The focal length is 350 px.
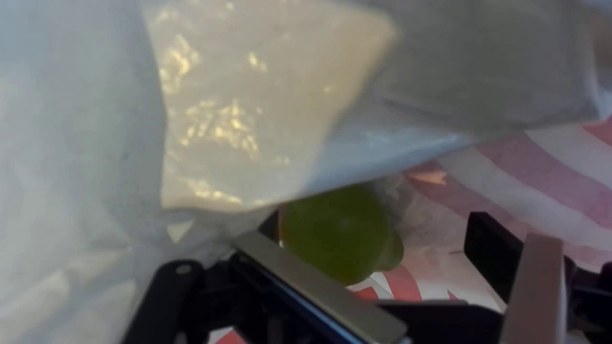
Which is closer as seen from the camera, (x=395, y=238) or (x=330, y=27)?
(x=330, y=27)

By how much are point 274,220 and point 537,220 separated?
0.510ft

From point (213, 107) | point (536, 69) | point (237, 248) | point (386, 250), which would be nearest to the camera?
point (237, 248)

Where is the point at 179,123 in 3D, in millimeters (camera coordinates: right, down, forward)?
(-63, -25, 172)

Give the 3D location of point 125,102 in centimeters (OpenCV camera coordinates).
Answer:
(-8.5, -3.4, 16.5)

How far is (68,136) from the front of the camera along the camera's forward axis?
0.17 metres

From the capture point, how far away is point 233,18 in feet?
0.50

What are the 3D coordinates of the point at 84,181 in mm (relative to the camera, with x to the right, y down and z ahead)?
(-108, 4, 170)

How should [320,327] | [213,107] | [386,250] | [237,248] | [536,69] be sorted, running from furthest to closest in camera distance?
[386,250]
[213,107]
[536,69]
[237,248]
[320,327]

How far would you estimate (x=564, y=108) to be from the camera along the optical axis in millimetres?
150

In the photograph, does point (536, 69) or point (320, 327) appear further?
point (536, 69)

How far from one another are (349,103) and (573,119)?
9.7 centimetres

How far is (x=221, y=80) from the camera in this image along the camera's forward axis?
0.545 ft

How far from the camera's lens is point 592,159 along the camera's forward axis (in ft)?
0.55

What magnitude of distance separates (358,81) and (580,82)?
8.9cm

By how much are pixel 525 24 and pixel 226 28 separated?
12.2cm

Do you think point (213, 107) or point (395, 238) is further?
point (395, 238)

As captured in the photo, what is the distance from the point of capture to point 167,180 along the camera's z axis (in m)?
0.17

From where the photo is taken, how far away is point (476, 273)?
0.803 feet

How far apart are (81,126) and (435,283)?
0.832 feet

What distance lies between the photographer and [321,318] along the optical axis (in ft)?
0.26

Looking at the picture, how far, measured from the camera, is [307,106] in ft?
0.55

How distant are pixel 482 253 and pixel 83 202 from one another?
18.6 centimetres
